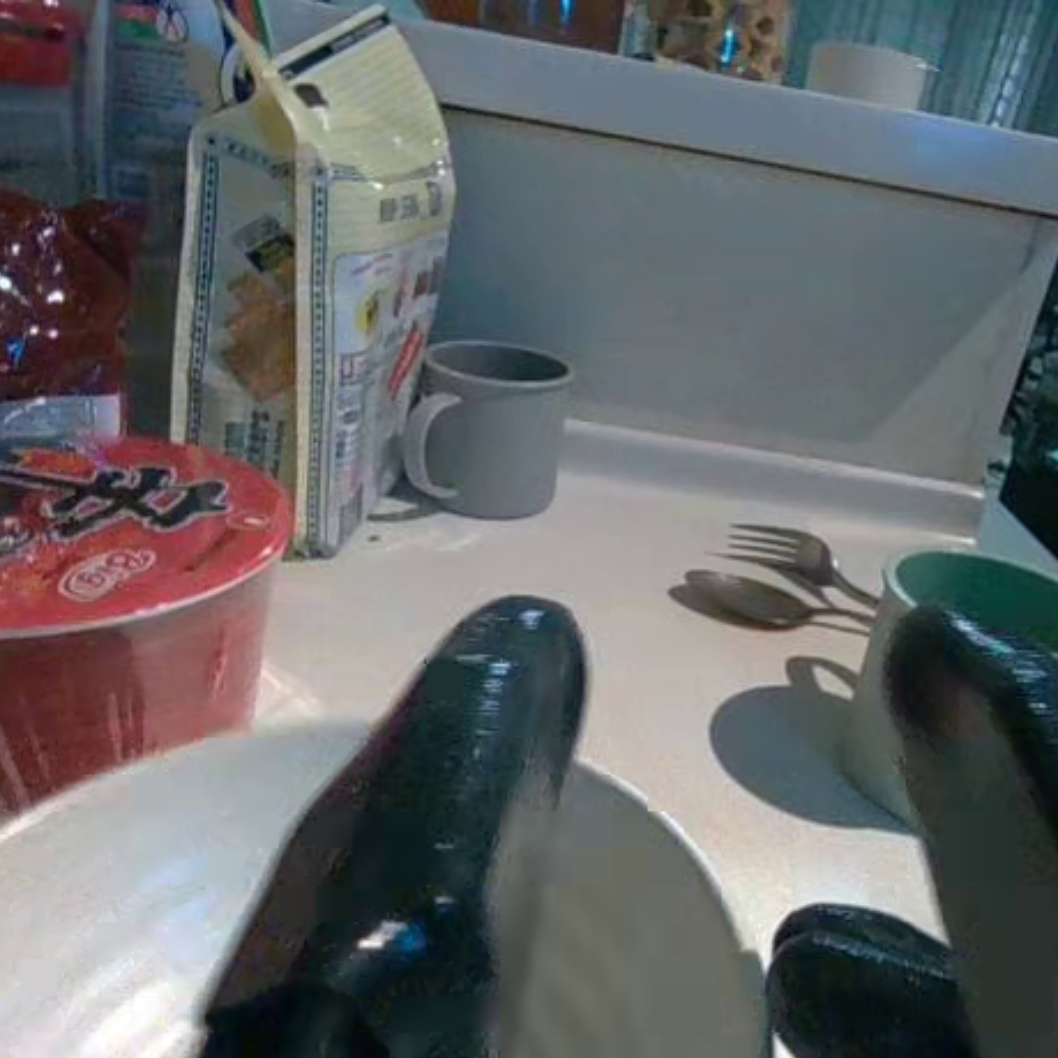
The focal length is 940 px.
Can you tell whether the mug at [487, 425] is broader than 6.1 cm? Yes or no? yes
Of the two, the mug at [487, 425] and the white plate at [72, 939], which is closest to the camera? the white plate
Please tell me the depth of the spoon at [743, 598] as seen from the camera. 477 mm
